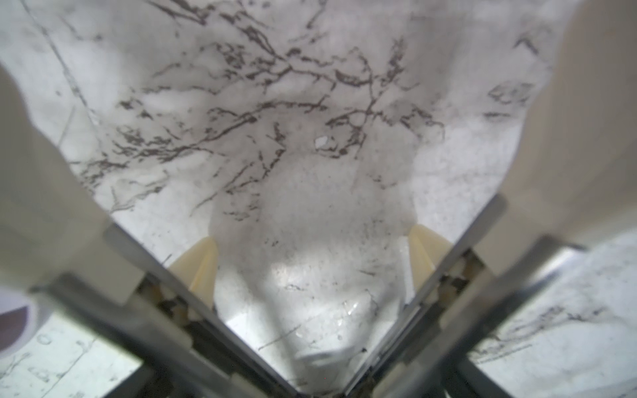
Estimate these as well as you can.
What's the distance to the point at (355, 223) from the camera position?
8.5 cm

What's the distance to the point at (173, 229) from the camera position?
8.4 cm

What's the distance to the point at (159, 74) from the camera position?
6.8 cm

